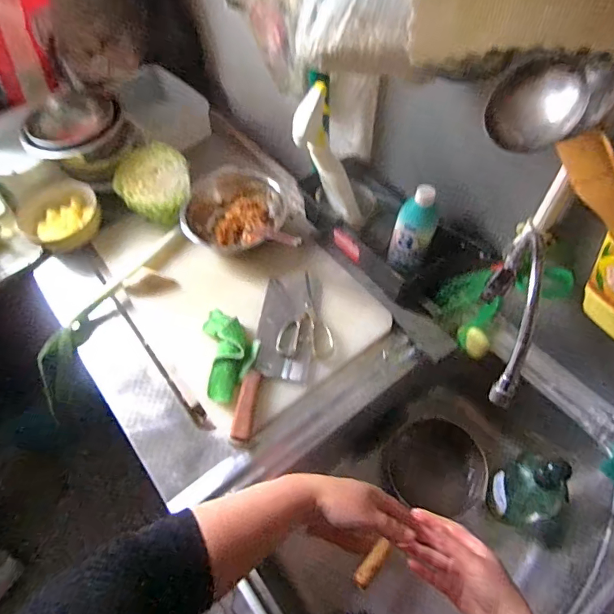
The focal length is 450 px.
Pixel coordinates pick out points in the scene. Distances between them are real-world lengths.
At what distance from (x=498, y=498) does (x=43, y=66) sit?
1.26 m

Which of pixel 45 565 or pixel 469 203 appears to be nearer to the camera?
pixel 469 203

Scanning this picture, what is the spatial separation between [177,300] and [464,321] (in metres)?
0.54

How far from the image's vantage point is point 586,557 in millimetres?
669

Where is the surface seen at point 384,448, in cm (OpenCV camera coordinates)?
(15.4, 28.0, 88.7)

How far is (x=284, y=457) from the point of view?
72.5 centimetres

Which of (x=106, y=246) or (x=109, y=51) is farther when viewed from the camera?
(x=109, y=51)

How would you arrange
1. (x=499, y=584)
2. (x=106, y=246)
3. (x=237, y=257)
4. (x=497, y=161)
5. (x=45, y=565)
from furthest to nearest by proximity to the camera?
(x=45, y=565), (x=106, y=246), (x=237, y=257), (x=497, y=161), (x=499, y=584)

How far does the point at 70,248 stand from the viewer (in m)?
0.94

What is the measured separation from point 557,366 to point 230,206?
705mm

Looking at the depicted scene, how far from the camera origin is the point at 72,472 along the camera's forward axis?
4.021 feet

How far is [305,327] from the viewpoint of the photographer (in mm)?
800

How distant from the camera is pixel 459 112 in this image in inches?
28.63

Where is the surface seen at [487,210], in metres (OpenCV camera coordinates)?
(0.297, -0.159, 0.736)

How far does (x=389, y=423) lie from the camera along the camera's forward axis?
2.932ft

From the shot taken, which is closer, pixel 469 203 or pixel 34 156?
pixel 469 203

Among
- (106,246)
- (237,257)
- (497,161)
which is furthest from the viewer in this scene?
(106,246)

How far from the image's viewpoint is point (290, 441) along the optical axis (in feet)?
2.40

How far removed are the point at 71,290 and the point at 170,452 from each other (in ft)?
1.51

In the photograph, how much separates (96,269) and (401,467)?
0.75 metres

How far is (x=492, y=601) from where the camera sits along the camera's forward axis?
0.47 meters

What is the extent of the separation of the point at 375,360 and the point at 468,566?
0.36 meters

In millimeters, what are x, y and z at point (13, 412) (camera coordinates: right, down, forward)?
(-763, 274, 1160)
